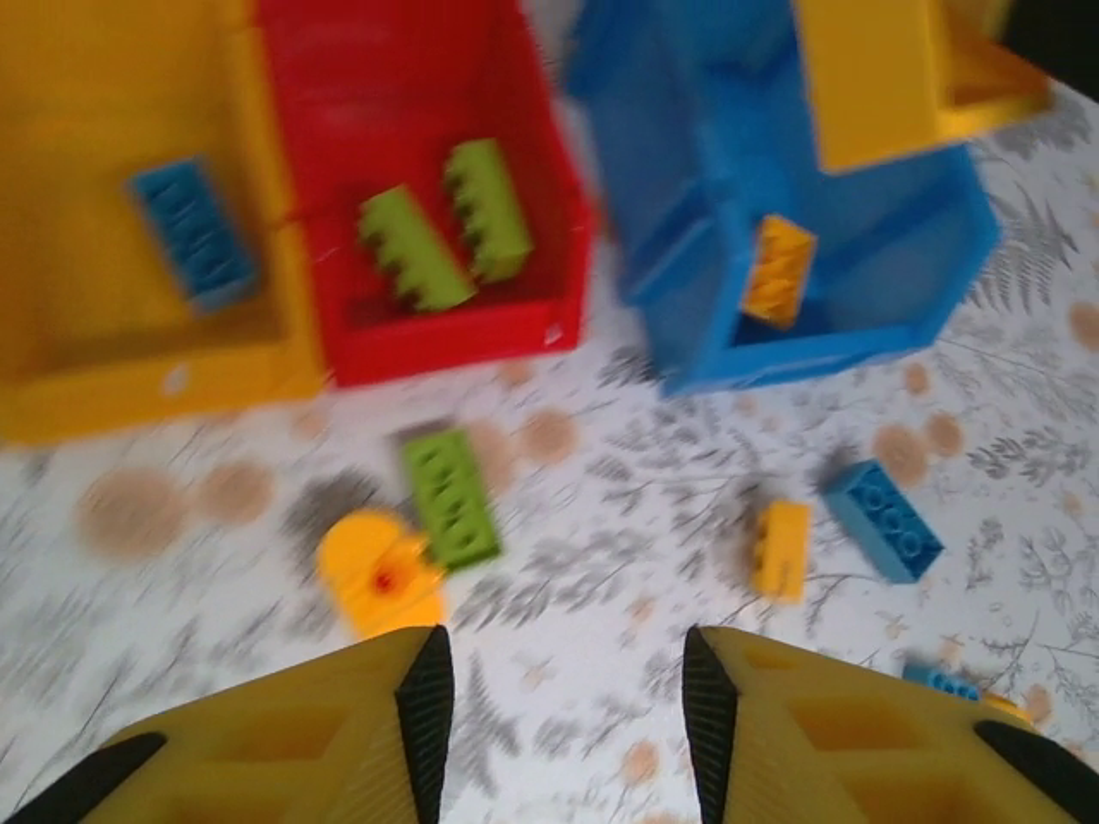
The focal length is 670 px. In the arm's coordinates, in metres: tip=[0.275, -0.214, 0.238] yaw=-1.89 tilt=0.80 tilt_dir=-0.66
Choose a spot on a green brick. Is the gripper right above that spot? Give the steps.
Green brick: at (450, 498)
Going straight down, the gripper lands at: (405, 627)
Offset right in the picture ≈ 0.017 m
Offset up in the picture ≈ 0.057 m
Picture right, in the arm's axes = (cos(yaw), sin(yaw)) = (cos(-1.89), sin(-1.89)) = (-0.314, -0.949)
Picture up, in the arm's axes = (-sin(yaw), cos(yaw)) = (0.949, -0.314)
Move = offset right × picture right + offset up × picture up = 0.017 × (-0.314, -0.949) + 0.057 × (0.949, -0.314) = (0.049, -0.034) m
New position = tip + move = (0.275, -0.214) + (0.049, -0.034) = (0.324, -0.248) m
Distance to move = √(0.049² + (-0.034)²) = 0.060 m
Lined up (within 0.02 m)? 0.060 ≥ 0.02, so no
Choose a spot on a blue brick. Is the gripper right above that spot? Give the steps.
Blue brick: at (193, 232)
Going straight down, the gripper lands at: (405, 627)
Offset right in the picture ≈ -0.104 m
Offset up in the picture ≈ 0.170 m
Picture right, in the arm's axes = (cos(yaw), sin(yaw)) = (cos(-1.89), sin(-1.89)) = (-0.314, -0.949)
Picture up, in the arm's axes = (-sin(yaw), cos(yaw)) = (0.949, -0.314)
Move = offset right × picture right + offset up × picture up = -0.104 × (-0.314, -0.949) + 0.170 × (0.949, -0.314) = (0.194, 0.045) m
New position = tip + move = (0.275, -0.214) + (0.194, 0.045) = (0.469, -0.169) m
Distance to move = √(0.194² + 0.045²) = 0.199 m
Lined up (within 0.02 m)? 0.199 ≥ 0.02, so no
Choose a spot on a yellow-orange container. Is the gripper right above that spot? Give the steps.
Yellow-orange container: at (103, 369)
Going straight down, the gripper lands at: (405, 627)
Offset right in the picture ≈ -0.121 m
Offset up in the picture ≈ 0.095 m
Picture right, in the arm's axes = (cos(yaw), sin(yaw)) = (cos(-1.89), sin(-1.89)) = (-0.314, -0.949)
Picture up, in the arm's axes = (-sin(yaw), cos(yaw)) = (0.949, -0.314)
Move = offset right × picture right + offset up × picture up = -0.121 × (-0.314, -0.949) + 0.095 × (0.949, -0.314) = (0.128, 0.085) m
New position = tip + move = (0.275, -0.214) + (0.128, 0.085) = (0.403, -0.129) m
Distance to move = √(0.128² + 0.085²) = 0.154 m
Lined up (within 0.02 m)? 0.154 ≥ 0.02, so no
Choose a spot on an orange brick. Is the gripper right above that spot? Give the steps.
Orange brick: at (777, 270)
Going straight down, the gripper lands at: (405, 627)
Offset right in the picture ≈ 0.199 m
Offset up in the picture ≈ 0.192 m
Picture right, in the arm's axes = (cos(yaw), sin(yaw)) = (cos(-1.89), sin(-1.89)) = (-0.314, -0.949)
Picture up, in the arm's axes = (-sin(yaw), cos(yaw)) = (0.949, -0.314)
Move = offset right × picture right + offset up × picture up = 0.199 × (-0.314, -0.949) + 0.192 × (0.949, -0.314) = (0.120, -0.249) m
New position = tip + move = (0.275, -0.214) + (0.120, -0.249) = (0.395, -0.463) m
Distance to move = √(0.120² + (-0.249)²) = 0.276 m
Lined up (within 0.02 m)? 0.276 ≥ 0.02, so no
